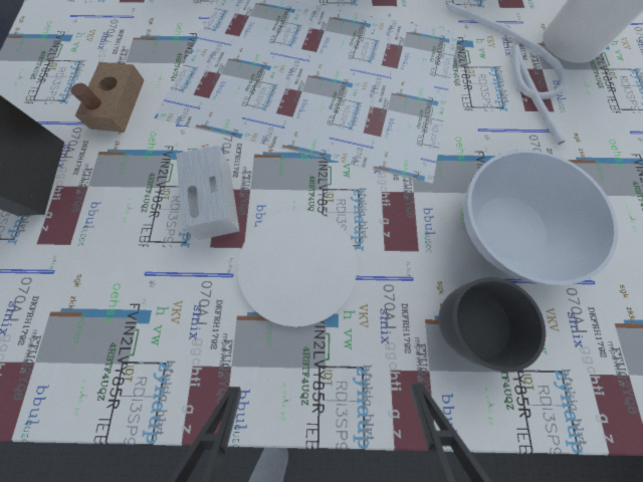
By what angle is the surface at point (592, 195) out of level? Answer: roughly 79 deg
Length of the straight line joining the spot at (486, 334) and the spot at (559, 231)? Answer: roughly 116 mm
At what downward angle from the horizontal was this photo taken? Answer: roughly 73 deg
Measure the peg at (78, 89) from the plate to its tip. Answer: roughly 18 mm
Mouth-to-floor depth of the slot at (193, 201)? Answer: roughly 8 mm
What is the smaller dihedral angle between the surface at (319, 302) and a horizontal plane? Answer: roughly 0 deg
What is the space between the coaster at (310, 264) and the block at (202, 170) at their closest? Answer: roughly 11 mm
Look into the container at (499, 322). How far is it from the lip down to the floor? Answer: roughly 31 mm
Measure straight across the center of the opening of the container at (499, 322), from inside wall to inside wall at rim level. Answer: roughly 60 mm
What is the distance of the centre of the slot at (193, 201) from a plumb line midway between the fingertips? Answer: roughly 168 mm
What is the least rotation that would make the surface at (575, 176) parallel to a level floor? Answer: roughly 78 deg
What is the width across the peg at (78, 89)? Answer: roughly 15 mm
